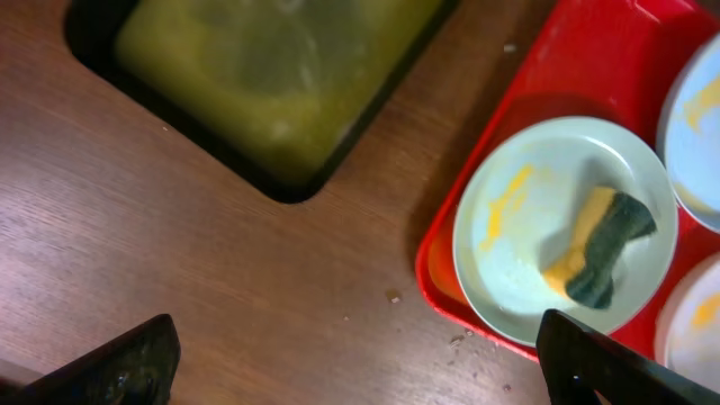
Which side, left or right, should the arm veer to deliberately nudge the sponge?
Right
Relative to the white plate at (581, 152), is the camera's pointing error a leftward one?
Yes
